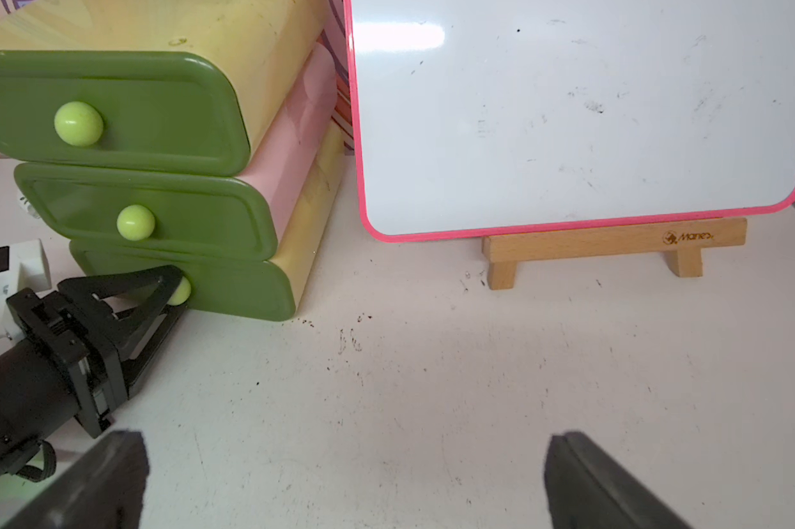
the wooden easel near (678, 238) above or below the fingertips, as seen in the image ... above
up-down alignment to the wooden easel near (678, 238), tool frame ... 7.7 cm down
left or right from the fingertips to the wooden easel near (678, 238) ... right
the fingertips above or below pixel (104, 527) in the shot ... above
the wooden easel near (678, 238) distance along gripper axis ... 22.8 cm
